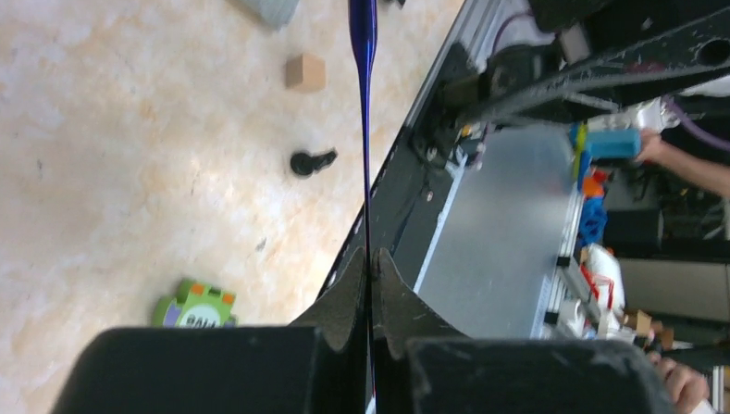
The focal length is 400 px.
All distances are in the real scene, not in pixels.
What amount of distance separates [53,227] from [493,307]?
0.56m

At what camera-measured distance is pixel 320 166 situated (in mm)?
361

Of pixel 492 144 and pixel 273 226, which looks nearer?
pixel 273 226

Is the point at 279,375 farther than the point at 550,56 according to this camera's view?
No

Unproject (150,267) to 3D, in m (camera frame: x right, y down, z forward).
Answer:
(-0.148, 0.041, 0.276)

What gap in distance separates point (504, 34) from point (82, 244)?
2.193ft

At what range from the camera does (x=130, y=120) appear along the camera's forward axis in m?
0.27

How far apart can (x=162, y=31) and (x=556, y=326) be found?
79.8cm

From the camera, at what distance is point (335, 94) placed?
402 millimetres

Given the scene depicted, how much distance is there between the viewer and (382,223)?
1.453ft

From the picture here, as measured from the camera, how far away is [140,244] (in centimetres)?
27.2

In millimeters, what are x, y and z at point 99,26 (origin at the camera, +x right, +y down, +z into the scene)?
(-171, -116, 258)

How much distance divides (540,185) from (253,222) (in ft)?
2.04

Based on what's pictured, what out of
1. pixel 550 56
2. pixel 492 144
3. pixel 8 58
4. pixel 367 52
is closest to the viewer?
pixel 367 52

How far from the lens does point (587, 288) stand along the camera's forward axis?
34.21 inches

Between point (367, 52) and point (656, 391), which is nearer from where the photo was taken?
point (656, 391)

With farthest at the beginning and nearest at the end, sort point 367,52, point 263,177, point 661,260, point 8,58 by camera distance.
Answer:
point 661,260 > point 263,177 > point 8,58 > point 367,52

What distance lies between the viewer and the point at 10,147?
22.6cm

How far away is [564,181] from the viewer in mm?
872

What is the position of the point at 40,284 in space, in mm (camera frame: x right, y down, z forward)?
(-189, 45, 234)

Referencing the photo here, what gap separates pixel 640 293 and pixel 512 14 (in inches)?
177.12

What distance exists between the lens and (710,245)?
3605mm

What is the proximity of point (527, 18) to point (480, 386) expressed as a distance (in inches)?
33.56
